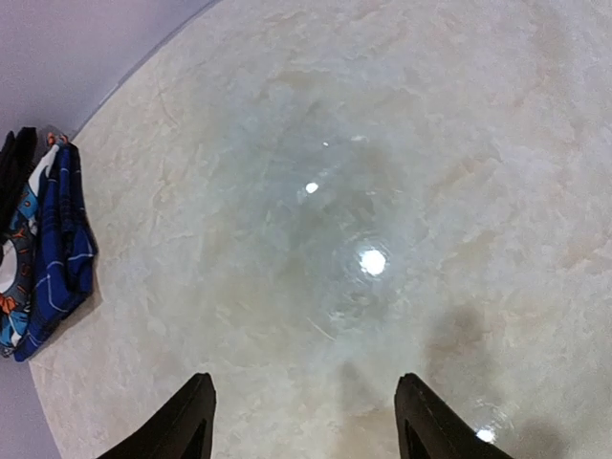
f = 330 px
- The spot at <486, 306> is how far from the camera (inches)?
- Around 7.8 in
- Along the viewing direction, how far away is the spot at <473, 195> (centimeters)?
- Around 21.8 cm
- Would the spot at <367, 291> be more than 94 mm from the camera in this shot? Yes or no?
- Yes
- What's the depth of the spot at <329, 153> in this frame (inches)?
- Around 10.3 in
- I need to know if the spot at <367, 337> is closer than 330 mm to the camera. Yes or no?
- Yes
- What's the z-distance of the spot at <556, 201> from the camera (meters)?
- Around 0.195 m
